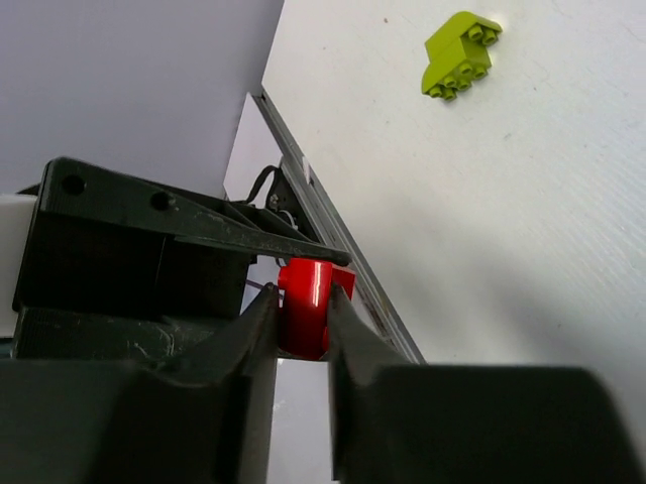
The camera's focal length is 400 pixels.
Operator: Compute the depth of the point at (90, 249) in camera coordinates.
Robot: Around 6.7 inches.
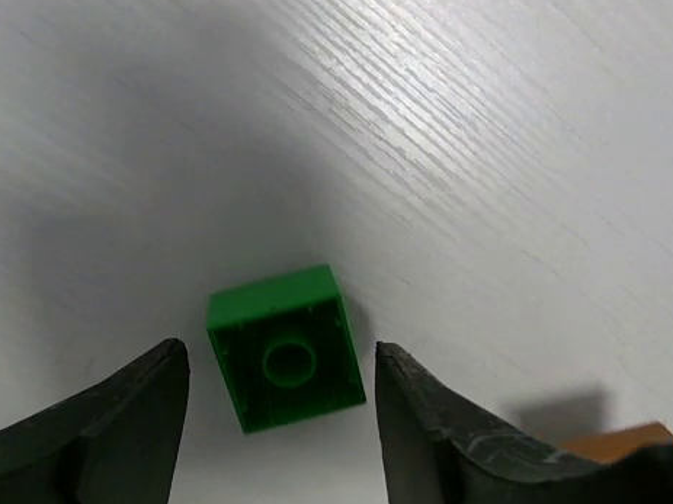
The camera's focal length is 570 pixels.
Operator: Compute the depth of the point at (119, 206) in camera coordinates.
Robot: Around 5.3 inches.
